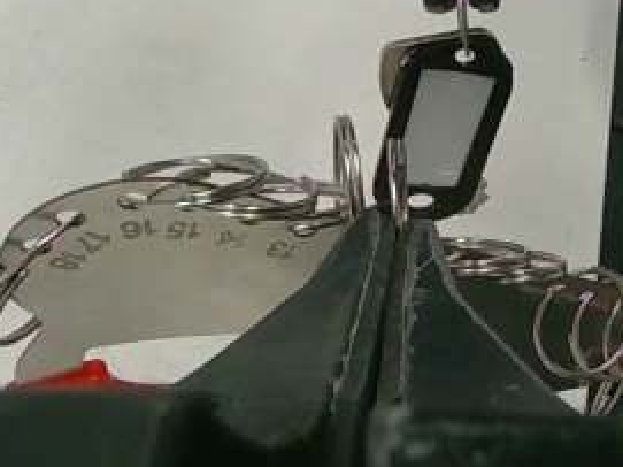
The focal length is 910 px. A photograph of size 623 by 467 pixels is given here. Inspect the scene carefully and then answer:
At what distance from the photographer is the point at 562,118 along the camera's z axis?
1.559 ft

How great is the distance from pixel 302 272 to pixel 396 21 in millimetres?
386

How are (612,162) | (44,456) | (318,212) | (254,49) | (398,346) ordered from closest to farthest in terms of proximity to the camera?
(44,456) < (398,346) < (318,212) < (612,162) < (254,49)

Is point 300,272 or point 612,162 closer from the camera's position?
point 300,272

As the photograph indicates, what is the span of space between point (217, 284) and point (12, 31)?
38.8cm

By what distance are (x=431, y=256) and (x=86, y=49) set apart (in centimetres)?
41.5

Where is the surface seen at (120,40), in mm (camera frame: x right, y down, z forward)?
(-104, -107, 504)

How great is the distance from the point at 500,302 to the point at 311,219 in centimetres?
4.3

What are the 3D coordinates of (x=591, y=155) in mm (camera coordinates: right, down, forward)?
(146, -40, 458)

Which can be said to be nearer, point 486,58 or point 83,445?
point 83,445

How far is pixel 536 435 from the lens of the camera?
0.033 metres

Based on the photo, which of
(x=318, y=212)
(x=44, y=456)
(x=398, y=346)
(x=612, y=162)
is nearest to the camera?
(x=44, y=456)

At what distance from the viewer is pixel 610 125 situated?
1.557ft

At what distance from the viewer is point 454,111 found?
0.555 feet

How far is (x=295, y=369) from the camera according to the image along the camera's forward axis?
87mm

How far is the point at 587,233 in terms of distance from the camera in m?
0.426

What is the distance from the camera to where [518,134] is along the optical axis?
0.466 m

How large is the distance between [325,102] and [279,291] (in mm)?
321

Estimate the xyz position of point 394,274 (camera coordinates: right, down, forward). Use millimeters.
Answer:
(11, 5, 114)

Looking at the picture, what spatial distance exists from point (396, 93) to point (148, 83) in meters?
0.338

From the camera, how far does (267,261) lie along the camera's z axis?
163mm

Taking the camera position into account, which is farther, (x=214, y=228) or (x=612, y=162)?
(x=612, y=162)

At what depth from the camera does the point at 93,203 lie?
0.526 ft
